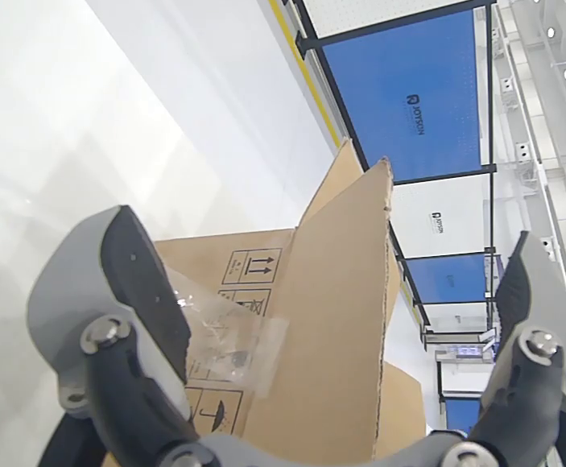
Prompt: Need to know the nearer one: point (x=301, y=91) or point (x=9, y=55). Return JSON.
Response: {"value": "point (x=9, y=55)"}

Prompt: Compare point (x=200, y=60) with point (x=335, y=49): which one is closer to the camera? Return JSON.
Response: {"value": "point (x=200, y=60)"}

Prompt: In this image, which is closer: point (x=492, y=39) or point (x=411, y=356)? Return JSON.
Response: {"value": "point (x=492, y=39)"}

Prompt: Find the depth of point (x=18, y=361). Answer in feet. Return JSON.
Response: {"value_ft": 0.9}

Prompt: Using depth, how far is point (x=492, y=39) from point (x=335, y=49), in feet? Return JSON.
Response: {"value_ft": 3.1}

